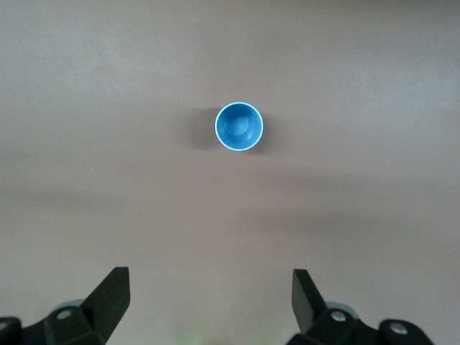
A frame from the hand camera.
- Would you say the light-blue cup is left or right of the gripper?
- Right.
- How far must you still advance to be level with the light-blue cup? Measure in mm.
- 404 mm.
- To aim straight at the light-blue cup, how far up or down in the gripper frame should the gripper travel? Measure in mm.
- Up 119 mm.
